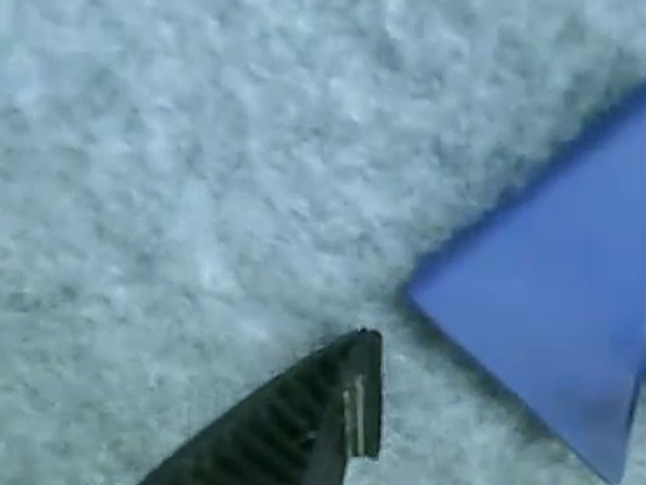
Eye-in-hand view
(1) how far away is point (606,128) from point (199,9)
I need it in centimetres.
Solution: 5.4
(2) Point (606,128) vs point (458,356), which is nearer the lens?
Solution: point (606,128)
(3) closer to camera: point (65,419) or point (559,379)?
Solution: point (559,379)
